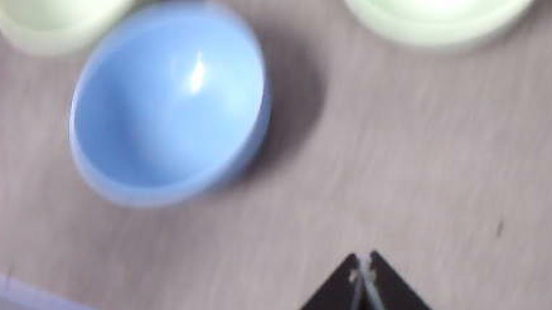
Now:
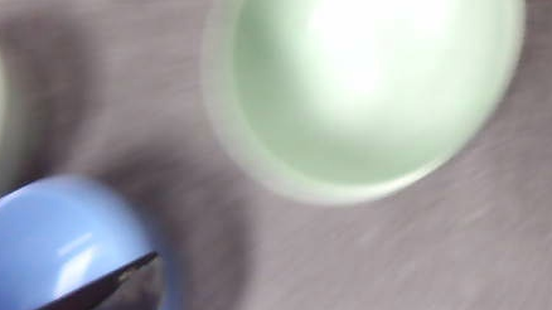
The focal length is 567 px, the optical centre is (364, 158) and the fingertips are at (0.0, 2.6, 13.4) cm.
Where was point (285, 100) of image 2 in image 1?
out of view
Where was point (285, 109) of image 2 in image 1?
out of view
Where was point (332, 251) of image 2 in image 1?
[390, 97]
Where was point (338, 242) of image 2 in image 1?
[396, 92]
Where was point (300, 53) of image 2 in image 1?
out of view
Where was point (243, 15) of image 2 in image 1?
out of view
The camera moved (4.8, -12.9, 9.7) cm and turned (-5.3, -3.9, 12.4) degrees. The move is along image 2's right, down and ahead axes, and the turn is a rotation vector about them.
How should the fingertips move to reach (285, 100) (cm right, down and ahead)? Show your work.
In image 1: out of view, so can't triangulate
Depth by eye ~ 28.8 cm
Right of the camera = (x - centre x) * depth / focal length = (285 - 364) * 28.8 / 567 = -4.0 cm
Down from the camera = (y - centre y) * depth / focal length = (100 - 158) * 28.8 / 567 = -2.9 cm
From the fingertips = (right, down, depth) - fingertips = (-4.0, -2.9, 28.8) - (0.0, 2.6, 13.4) = (-4.0, -5.5, 15.4) cm
Would closing now pinch that exact spot? no
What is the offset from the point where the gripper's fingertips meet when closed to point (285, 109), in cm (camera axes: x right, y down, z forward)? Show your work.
In image 1: out of view, so can't triangulate
Depth by eye ~ 28.4 cm
Right of the camera = (x - centre x) * depth / focal length = (285 - 364) * 28.4 / 567 = -4.0 cm
Down from the camera = (y - centre y) * depth / focal length = (109 - 158) * 28.4 / 567 = -2.5 cm
From the fingertips = (right, down, depth) - fingertips = (-4.0, -2.5, 28.4) - (0.0, 2.6, 13.4) = (-4.0, -5.1, 15.0) cm
Would closing now pinch that exact spot? no
